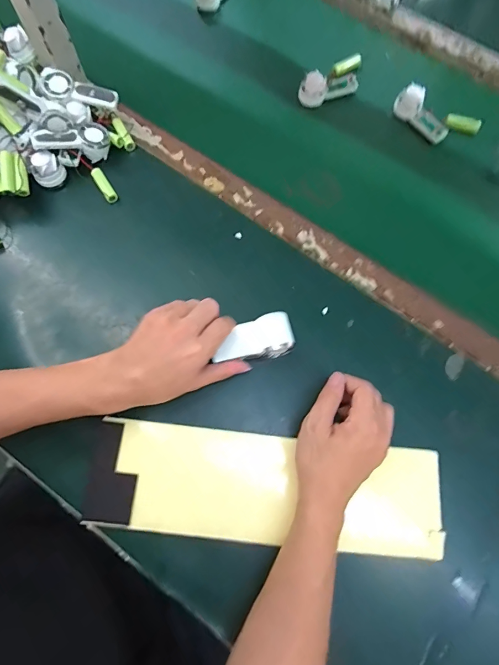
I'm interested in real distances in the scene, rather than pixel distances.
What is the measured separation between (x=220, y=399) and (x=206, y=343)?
78mm

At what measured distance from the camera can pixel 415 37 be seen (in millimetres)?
627

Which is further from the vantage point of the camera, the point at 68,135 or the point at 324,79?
the point at 324,79

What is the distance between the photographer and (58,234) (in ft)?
1.611

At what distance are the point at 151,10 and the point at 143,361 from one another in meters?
0.641

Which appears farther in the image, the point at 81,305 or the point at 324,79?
the point at 324,79

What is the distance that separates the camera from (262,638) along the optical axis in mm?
328

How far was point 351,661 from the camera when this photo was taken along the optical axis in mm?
356

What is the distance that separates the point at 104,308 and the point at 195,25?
0.530 meters

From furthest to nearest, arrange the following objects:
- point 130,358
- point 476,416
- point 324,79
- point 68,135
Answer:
point 324,79
point 68,135
point 476,416
point 130,358

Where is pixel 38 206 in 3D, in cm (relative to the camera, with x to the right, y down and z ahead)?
(-28.7, -17.1, 50.7)

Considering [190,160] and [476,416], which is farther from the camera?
[190,160]

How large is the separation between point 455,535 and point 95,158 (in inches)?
25.14

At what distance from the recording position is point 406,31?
0.629m

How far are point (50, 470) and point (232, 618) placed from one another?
25.0cm

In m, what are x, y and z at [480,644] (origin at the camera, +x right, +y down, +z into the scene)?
(0.227, 0.307, 0.366)

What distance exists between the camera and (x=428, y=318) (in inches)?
18.22

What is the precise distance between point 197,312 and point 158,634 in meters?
0.383

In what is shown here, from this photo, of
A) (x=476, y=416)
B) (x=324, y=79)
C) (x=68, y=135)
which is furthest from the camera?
(x=324, y=79)

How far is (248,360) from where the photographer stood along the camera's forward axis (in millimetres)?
435

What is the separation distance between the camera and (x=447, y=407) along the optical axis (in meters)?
0.435

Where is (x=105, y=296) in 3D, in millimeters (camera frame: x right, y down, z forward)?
(-179, -45, 463)

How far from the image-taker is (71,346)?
0.448 metres
